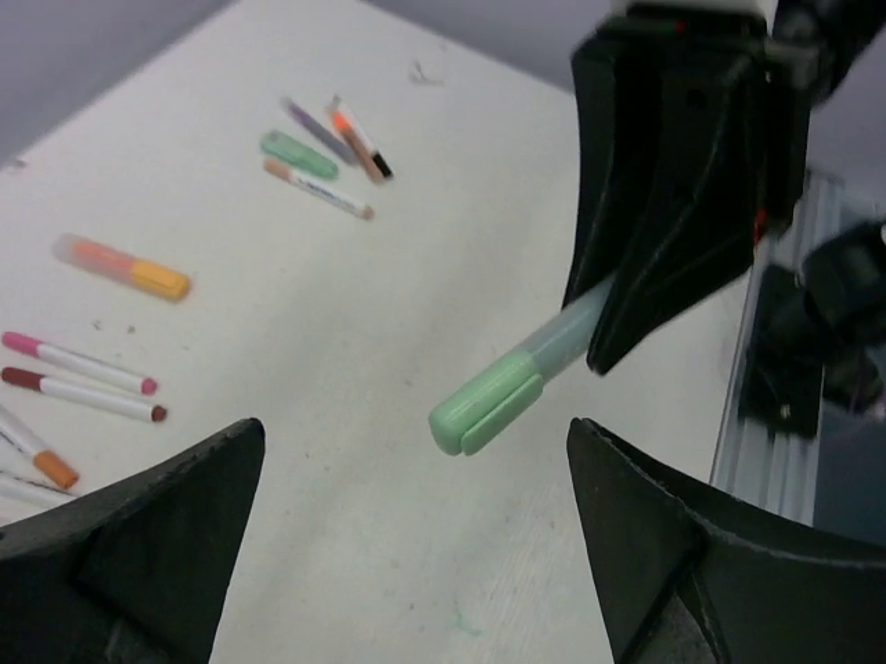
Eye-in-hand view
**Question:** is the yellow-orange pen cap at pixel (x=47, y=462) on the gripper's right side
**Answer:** No

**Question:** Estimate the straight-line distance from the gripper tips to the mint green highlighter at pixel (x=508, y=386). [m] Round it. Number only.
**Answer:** 0.06

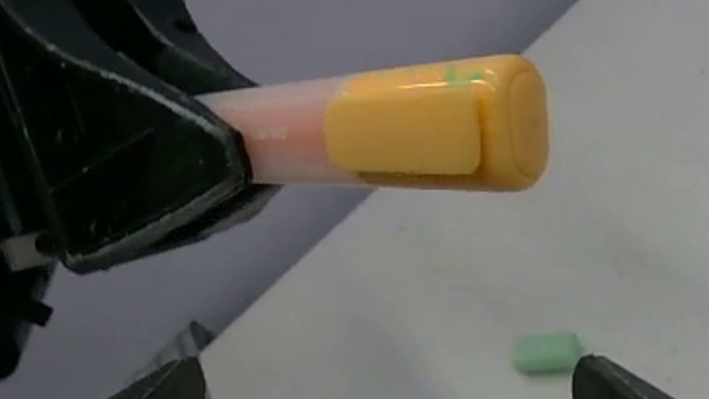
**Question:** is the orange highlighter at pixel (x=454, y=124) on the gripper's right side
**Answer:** Yes

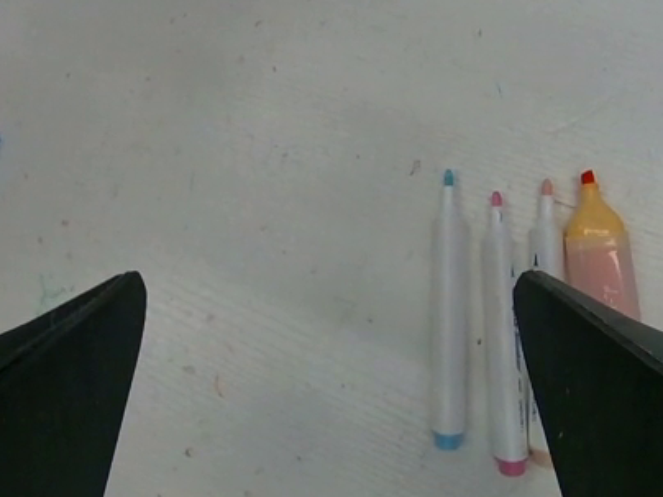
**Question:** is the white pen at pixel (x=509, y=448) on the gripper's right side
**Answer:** Yes

